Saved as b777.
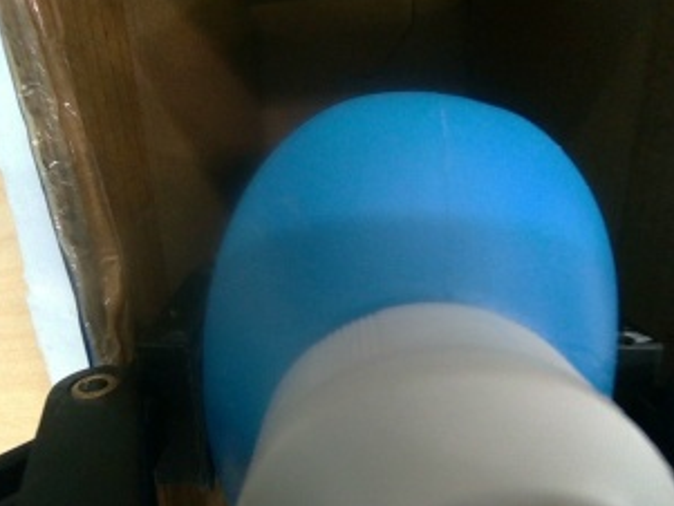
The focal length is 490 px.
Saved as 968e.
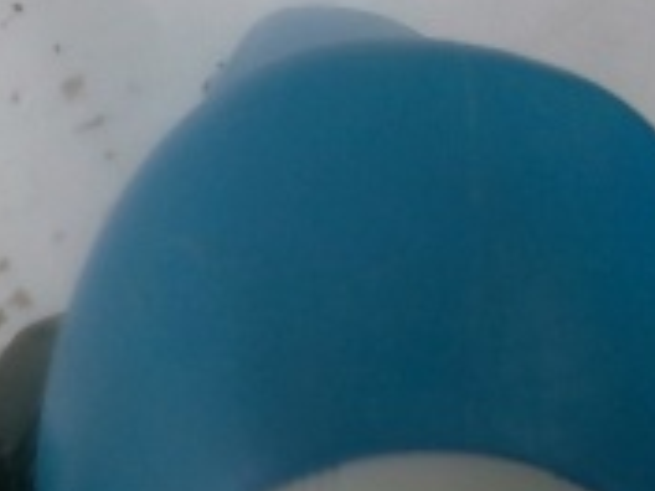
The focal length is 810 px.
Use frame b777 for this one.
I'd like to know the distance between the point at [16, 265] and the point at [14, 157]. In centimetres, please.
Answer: 6.4
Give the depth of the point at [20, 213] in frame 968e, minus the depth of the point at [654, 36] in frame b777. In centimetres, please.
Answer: 12.3
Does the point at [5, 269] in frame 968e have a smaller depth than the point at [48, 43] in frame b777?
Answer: No.
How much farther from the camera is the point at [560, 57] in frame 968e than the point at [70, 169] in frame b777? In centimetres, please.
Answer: 14.9
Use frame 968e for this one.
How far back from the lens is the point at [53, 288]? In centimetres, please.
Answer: 21.7
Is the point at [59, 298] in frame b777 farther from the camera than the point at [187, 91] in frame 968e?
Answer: Yes.
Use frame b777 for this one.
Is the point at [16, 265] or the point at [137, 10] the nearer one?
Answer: point at [137, 10]
